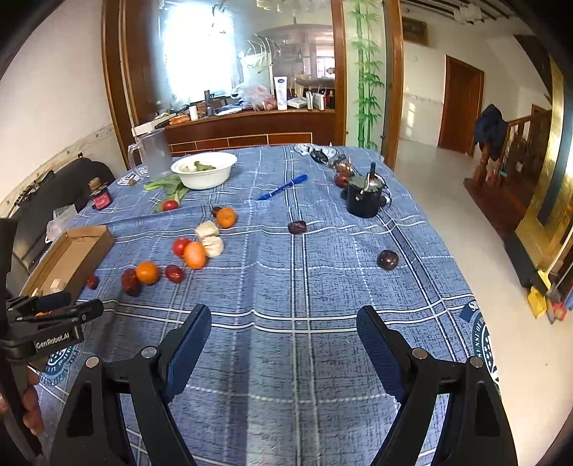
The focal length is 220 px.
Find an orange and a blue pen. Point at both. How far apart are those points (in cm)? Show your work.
Orange: pixel (193, 254), depth ≈ 26.7 cm
Blue pen: pixel (299, 178), depth ≈ 45.0 cm
Offset in the image plane ≈ 21.5 cm
Depth offset = 45.0 − 26.7 = 18.3 cm
Distance = √(offset in the image plane² + depth offset²) = √(21.5² + 18.3²) = 28.2 cm
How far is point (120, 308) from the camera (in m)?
0.231
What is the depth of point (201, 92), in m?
1.008
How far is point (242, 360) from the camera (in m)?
0.186
